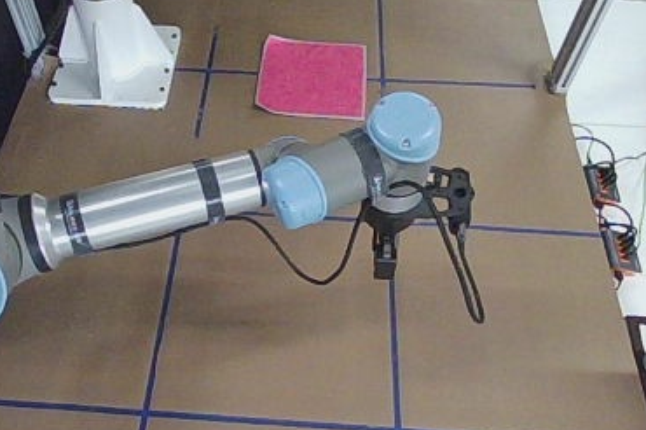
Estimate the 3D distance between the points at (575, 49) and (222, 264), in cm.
85.8
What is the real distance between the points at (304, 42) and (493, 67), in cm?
44.1
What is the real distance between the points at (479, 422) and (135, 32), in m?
1.019
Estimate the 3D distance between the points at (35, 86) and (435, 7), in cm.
98.9
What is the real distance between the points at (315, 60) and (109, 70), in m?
0.469
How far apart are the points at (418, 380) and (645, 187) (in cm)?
75.0
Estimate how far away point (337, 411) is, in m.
1.021
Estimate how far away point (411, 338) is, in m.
1.095
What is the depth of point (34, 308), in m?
1.130
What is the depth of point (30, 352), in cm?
108.0
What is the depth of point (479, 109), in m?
1.410
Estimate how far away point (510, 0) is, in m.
1.634
